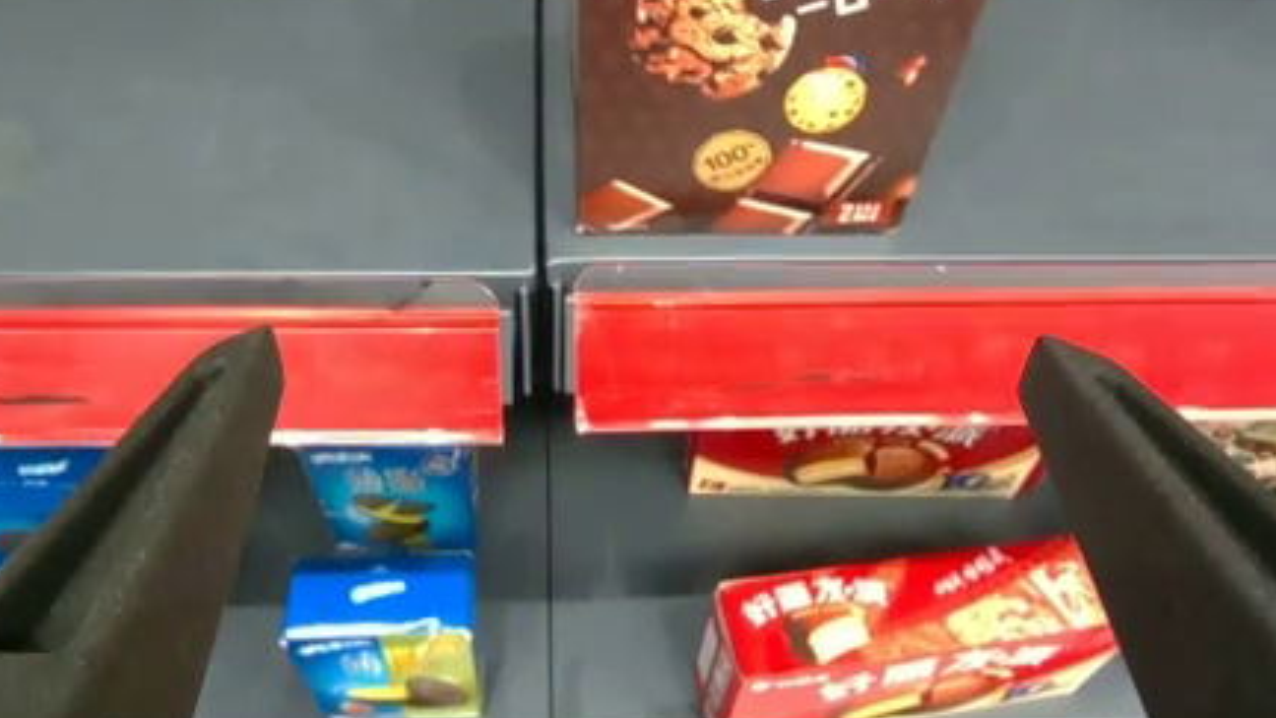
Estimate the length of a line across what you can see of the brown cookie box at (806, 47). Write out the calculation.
Actual span ≈ 8.8 cm
Opposite edges: (577, 47), (964, 47)
Span in the image = 964 − 577 = 387 px
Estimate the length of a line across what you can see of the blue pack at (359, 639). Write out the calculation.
Actual span ≈ 9.8 cm
Opposite edges: (282, 643), (470, 635)
Span in the image = √((470 − 282)² + (643 − 635)²) = 188 px
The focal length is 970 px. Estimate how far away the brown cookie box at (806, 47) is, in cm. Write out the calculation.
Distance from the camera = focal length × actual span ÷ span in the image = 970 × 8.8 ÷ 387 = 22.1 cm
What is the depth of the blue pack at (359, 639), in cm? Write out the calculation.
Distance from the camera = focal length × actual span ÷ span in the image = 970 × 9.8 ÷ 188 = 50.6 cm
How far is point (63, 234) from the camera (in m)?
0.27
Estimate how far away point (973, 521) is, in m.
0.68
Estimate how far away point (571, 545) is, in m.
0.67
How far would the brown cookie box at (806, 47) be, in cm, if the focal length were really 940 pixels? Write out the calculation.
Distance from the camera = focal length × actual span ÷ span in the image = 940 × 8.8 ÷ 387 = 21.4 cm
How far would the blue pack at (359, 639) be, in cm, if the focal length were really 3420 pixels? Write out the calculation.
Distance from the camera = focal length × actual span ÷ span in the image = 3420 × 9.8 ÷ 188 = 178.3 cm
